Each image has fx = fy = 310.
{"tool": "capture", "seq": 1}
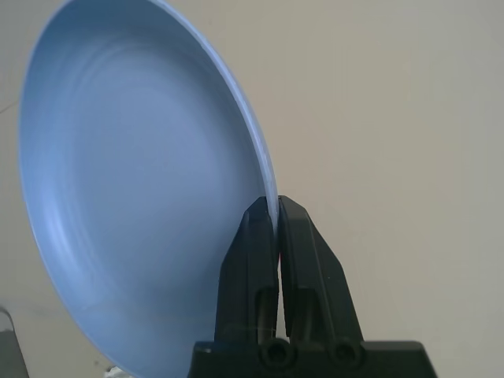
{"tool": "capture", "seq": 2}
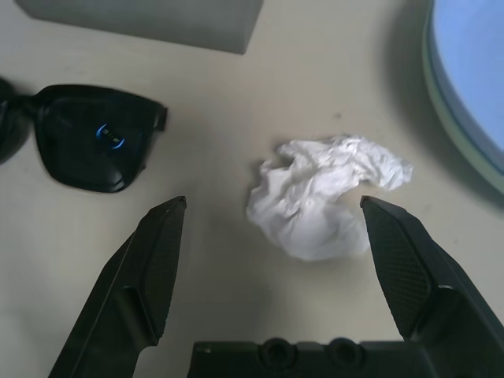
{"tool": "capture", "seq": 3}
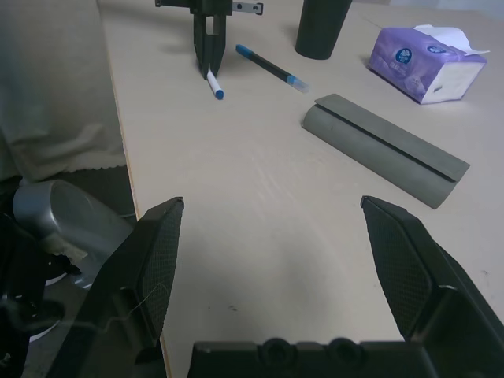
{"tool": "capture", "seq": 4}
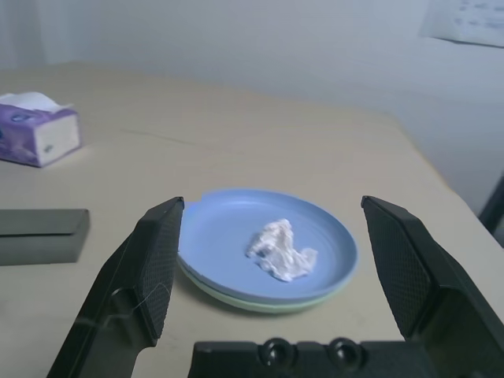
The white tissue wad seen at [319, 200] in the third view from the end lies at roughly 147 mm from the camera.
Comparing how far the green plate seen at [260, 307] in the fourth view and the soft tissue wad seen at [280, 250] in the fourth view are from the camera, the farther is the soft tissue wad.
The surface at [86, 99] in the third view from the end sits 168 mm from the camera.
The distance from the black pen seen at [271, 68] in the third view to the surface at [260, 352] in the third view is 432 mm.
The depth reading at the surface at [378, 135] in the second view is 168 mm.
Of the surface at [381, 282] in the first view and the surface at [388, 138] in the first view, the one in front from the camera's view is the surface at [381, 282] in the first view.
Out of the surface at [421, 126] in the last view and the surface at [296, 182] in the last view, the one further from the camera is the surface at [421, 126] in the last view.
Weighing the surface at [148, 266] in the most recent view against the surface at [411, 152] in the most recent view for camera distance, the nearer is the surface at [148, 266] in the most recent view.
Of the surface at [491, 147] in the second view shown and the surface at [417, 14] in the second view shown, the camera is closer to the surface at [491, 147] in the second view shown.
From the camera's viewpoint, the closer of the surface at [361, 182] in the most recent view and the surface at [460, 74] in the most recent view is the surface at [361, 182] in the most recent view.
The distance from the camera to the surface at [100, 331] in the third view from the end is 69 mm.
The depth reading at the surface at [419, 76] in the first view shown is 249 mm.
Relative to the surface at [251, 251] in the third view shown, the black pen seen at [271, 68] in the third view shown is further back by 218 mm.
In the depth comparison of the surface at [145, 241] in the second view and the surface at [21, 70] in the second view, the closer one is the surface at [145, 241] in the second view.
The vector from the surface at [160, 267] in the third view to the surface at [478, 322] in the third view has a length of 85 mm.
